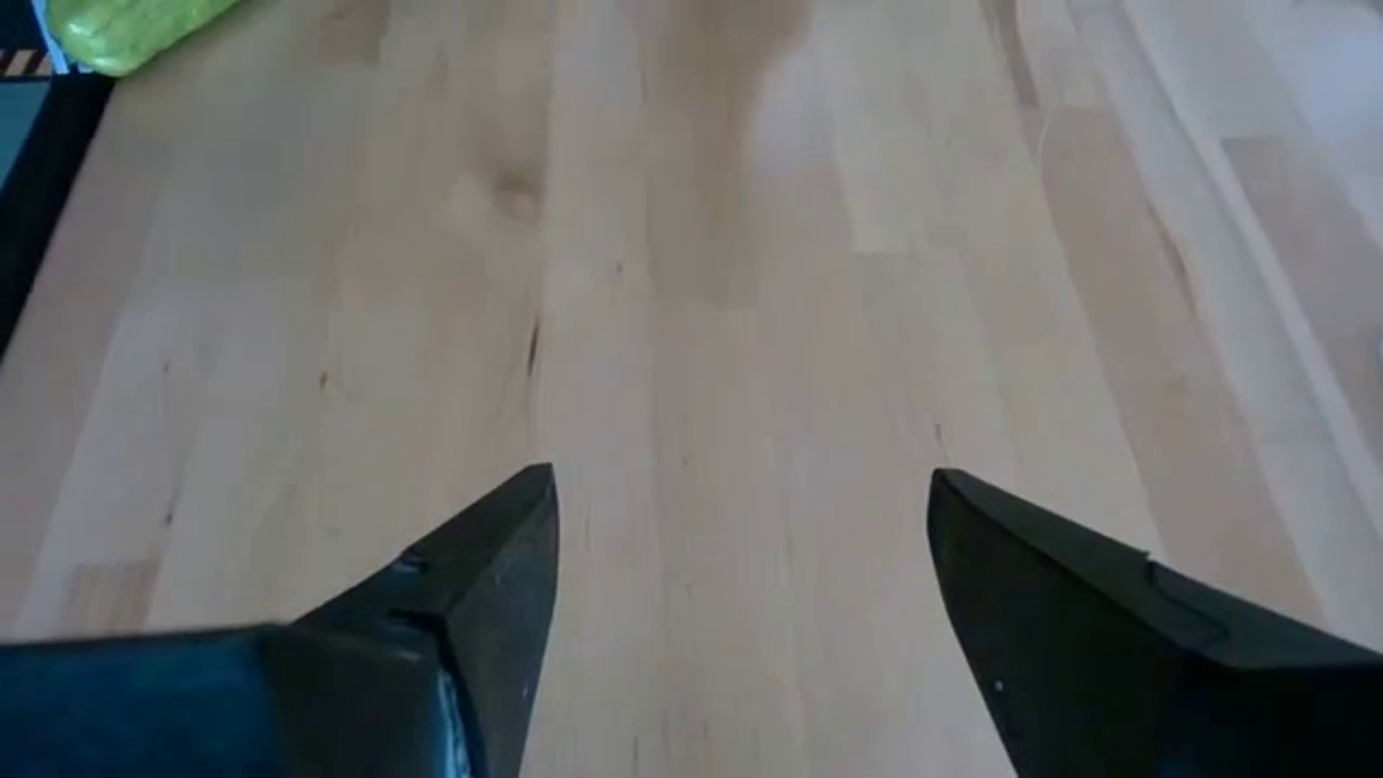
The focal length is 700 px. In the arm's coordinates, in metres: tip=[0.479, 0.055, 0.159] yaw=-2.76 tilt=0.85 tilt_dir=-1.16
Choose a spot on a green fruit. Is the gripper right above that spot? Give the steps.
Green fruit: at (113, 33)
Going straight down, the gripper lands at: (737, 655)
Gap right in the image ≈ -0.308 m
Gap up in the image ≈ 0.292 m
Image right, in the arm's axes = (cos(yaw), sin(yaw)) = (cos(-2.76), sin(-2.76)) = (-0.928, -0.372)
Image up, in the arm's axes = (-sin(yaw), cos(yaw)) = (0.372, -0.928)
Move = gap right × image right + gap up × image up = -0.308 × (-0.928, -0.372) + 0.292 × (0.372, -0.928) = (0.394, -0.156) m
New position = tip + move = (0.479, 0.055) + (0.394, -0.156) = (0.873, -0.101) m
Length of the move = √(0.394² + (-0.156)²) = 0.424 m
Lined up (within 0.02 m)? 0.424 ≥ 0.02, so no
